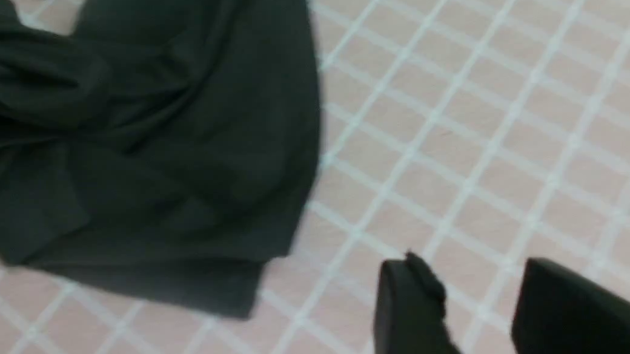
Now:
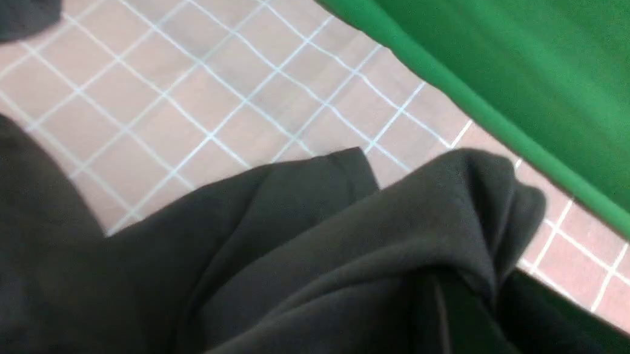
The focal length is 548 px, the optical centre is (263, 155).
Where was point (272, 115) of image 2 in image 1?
out of view
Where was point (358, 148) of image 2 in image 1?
out of view
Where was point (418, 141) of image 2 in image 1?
out of view
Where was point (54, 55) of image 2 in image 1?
out of view
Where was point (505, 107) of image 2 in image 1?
out of view
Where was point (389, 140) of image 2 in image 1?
out of view
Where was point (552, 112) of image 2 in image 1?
out of view
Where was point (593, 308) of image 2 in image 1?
out of view
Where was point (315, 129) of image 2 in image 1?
out of view
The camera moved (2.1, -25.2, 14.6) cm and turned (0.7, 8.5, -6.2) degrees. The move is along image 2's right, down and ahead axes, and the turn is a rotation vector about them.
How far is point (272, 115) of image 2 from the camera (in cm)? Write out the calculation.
Match in image 1: out of view, so can't triangulate
Estimated depth ≈ 41.4 cm
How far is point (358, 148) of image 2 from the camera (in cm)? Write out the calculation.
Match in image 1: out of view, so can't triangulate
Estimated depth ≈ 41.0 cm
